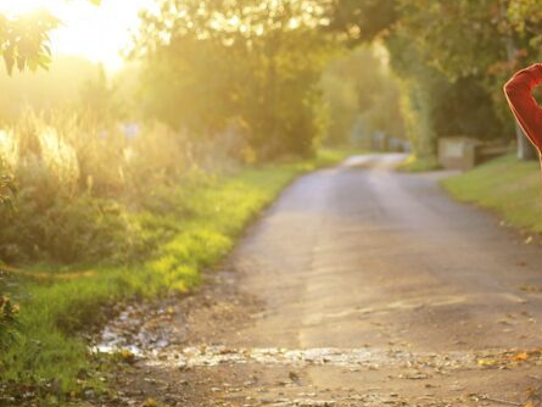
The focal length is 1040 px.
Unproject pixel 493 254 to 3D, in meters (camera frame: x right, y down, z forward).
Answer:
(3.48, 0.79, 16.04)

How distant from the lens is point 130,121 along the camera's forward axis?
50.8 meters

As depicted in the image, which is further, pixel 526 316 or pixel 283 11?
pixel 283 11

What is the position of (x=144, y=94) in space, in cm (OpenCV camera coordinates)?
(-659, -568, 5423)

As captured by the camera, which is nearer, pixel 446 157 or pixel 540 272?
pixel 540 272

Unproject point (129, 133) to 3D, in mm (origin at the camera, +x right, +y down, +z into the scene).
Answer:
(-3718, -1846, 27437)

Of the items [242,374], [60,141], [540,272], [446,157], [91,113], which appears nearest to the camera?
[242,374]

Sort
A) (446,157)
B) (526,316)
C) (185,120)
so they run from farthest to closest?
(185,120), (446,157), (526,316)

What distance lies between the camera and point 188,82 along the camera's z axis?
51943mm

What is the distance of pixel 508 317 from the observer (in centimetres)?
1051

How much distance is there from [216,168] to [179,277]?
72.6 ft

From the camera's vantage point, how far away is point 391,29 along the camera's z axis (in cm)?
4260

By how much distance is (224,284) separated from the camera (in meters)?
14.1

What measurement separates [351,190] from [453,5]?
8.93 metres

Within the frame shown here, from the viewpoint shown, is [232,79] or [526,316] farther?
[232,79]

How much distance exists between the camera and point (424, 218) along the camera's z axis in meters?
22.6

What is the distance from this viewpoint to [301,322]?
11.0 metres

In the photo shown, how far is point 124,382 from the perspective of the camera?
26.3 feet

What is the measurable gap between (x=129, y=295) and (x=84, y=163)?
21.8ft

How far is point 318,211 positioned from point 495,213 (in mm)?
4659

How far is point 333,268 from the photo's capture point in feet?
49.7

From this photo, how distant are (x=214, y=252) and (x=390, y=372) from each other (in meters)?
8.65

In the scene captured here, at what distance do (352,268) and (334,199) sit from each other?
14.9 metres
